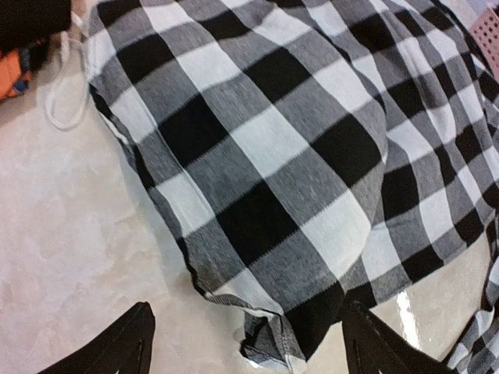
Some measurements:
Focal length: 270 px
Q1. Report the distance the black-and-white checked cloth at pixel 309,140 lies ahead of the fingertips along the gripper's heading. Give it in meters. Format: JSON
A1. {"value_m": 0.105}

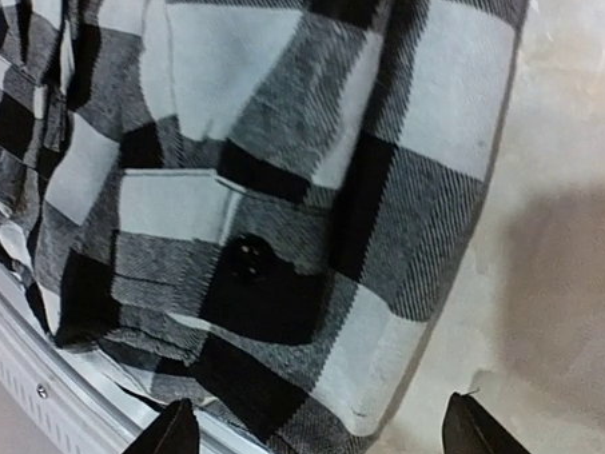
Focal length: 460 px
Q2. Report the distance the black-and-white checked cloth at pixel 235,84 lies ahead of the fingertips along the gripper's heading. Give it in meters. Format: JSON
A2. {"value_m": 0.051}

